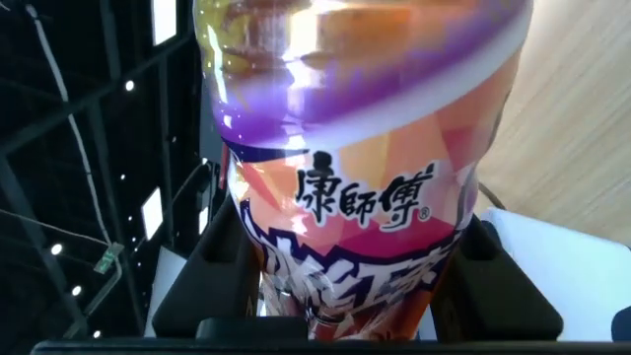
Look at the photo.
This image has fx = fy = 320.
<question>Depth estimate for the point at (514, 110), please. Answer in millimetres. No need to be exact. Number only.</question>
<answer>320</answer>
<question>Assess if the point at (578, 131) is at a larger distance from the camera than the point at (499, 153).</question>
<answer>No.</answer>
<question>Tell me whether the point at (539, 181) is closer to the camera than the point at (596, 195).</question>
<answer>No.</answer>
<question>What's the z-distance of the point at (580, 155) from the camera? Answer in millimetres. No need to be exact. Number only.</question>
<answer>223</answer>
